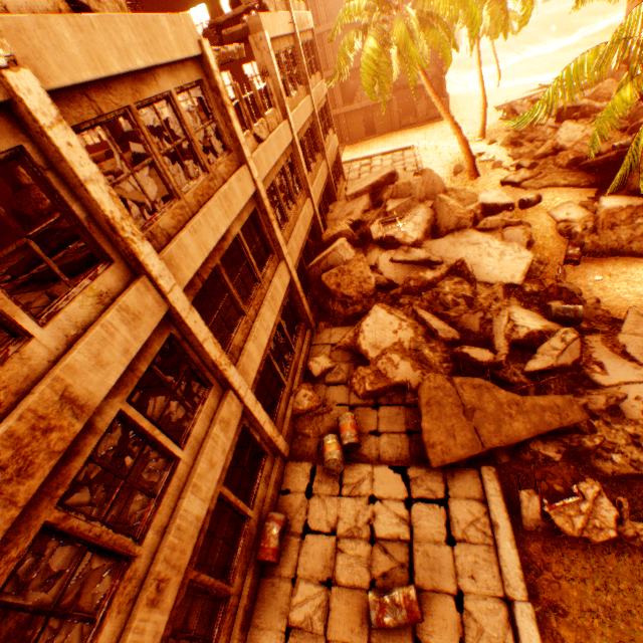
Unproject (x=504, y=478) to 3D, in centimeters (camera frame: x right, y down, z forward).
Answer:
(428, 367, 750)

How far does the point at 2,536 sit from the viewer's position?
303 centimetres

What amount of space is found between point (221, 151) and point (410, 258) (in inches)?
301

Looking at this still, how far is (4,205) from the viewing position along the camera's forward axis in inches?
623

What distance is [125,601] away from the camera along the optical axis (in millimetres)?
4270

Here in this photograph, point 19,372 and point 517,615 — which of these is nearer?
point 19,372

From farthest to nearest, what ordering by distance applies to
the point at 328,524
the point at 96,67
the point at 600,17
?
the point at 600,17 → the point at 328,524 → the point at 96,67

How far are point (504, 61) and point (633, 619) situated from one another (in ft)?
236

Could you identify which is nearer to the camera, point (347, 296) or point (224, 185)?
point (224, 185)

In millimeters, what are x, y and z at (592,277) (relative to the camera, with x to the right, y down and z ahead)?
(10119, -1633, 12016)

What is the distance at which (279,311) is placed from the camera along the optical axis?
10.0 m

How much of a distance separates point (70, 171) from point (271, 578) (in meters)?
8.40

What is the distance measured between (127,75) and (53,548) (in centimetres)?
784

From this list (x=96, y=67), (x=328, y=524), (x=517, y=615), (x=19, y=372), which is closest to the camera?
(x=19, y=372)

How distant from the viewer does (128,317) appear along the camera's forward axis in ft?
15.0

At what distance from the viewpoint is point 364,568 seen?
22.3 feet

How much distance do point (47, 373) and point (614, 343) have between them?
12.3 metres

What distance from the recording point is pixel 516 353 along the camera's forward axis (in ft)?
30.2

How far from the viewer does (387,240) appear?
13.5m

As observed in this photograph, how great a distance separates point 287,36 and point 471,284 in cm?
1279

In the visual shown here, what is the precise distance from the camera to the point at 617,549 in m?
6.22

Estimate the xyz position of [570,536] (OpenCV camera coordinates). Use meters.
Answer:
(4.91, 4.24, 6.35)

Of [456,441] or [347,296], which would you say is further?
[347,296]
